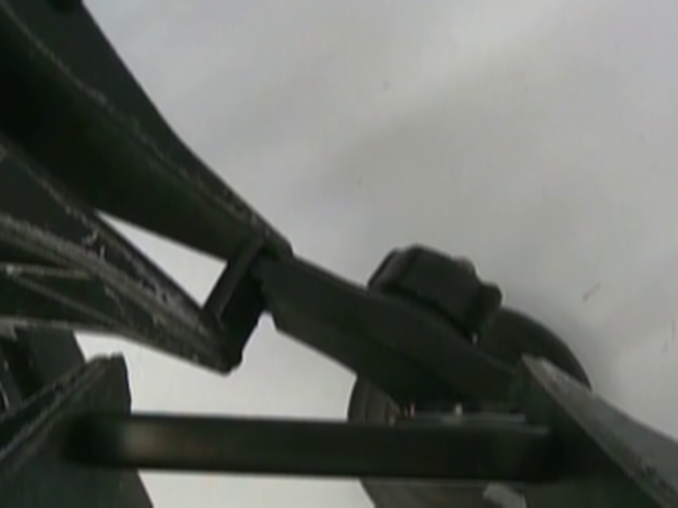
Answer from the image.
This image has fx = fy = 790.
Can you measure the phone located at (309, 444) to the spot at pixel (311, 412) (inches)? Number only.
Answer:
11.0
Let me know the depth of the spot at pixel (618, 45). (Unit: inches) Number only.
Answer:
15.8
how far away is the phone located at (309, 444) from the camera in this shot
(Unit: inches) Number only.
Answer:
4.4
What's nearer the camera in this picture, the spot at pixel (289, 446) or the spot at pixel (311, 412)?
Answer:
spot at pixel (289, 446)
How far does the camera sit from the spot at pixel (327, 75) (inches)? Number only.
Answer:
17.2
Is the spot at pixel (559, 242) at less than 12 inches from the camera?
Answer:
no
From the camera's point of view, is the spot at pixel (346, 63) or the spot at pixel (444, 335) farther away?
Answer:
spot at pixel (346, 63)
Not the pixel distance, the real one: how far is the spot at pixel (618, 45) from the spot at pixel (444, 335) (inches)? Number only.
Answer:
11.3
